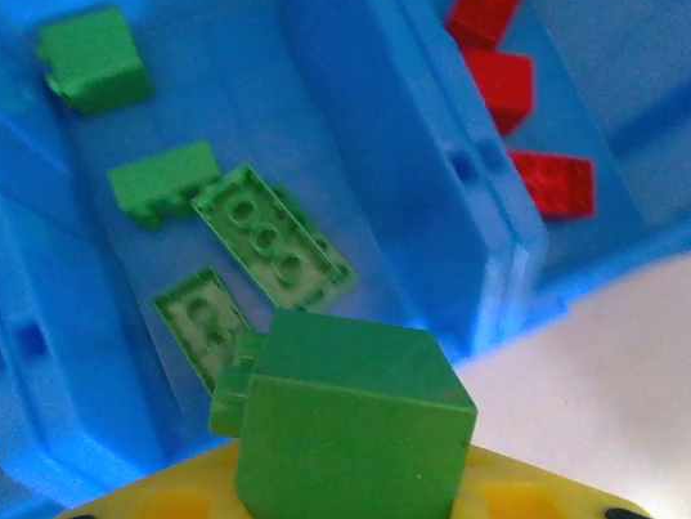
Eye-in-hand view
What distance separates the point at x=439, y=220 from the camera (inches)? Maybe 7.4 in.
Check whether the distance from the camera to the point at x=17, y=228 exceeds 10 in. No
Looking at this photo, what's the depth of the point at x=267, y=365 (inches)? 2.6 in or so.
Distance between the point at x=422, y=104 and the point at x=453, y=187 please
(Unit: inches) The distance is about 1.2 in.
how much farther is the point at x=469, y=61 compared to the point at x=453, y=187
(Unit: inches) 3.7 in behind.
The point at x=409, y=152 is how far from the point at x=439, y=220 (inches)? I get 1.1 in.
Where along the depth axis is the point at x=409, y=152, counting from the camera (inches)? 7.5 in from the camera.
If I'm looking through this camera, how far away is the point at x=422, y=104 (inches)? 6.7 in, roughly.
